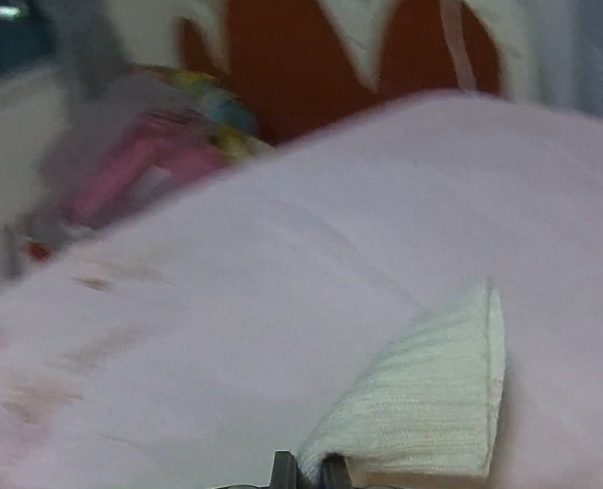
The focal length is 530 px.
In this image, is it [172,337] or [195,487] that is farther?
[172,337]

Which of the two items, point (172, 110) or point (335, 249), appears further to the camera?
point (172, 110)

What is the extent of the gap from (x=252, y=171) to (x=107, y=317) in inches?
9.94

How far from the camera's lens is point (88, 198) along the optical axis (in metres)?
1.23

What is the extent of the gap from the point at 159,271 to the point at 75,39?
1.55 metres

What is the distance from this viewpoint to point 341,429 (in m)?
0.15

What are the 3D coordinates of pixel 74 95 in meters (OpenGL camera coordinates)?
(-0.781, 0.546, -1.708)

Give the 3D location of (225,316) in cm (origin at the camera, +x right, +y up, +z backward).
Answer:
(-5.1, -4.7, -35.1)

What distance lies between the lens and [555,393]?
9.07 inches

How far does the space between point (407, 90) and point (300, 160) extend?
45.1 centimetres

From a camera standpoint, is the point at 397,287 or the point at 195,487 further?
the point at 397,287

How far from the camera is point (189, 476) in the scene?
236mm

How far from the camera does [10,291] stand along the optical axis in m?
0.46

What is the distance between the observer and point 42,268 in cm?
49.1

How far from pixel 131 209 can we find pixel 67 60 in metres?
0.81

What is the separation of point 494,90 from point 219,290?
0.59 m

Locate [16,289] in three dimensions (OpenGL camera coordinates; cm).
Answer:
(-27.3, -3.3, -46.2)

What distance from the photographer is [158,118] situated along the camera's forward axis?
128.0 centimetres

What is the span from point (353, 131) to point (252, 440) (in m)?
0.45

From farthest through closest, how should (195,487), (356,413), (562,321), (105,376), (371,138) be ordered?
1. (371,138)
2. (105,376)
3. (562,321)
4. (195,487)
5. (356,413)

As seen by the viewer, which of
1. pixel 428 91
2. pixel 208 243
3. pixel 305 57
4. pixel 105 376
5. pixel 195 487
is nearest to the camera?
pixel 195 487

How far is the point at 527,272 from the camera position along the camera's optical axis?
320 mm

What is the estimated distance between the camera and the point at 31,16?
5.353ft
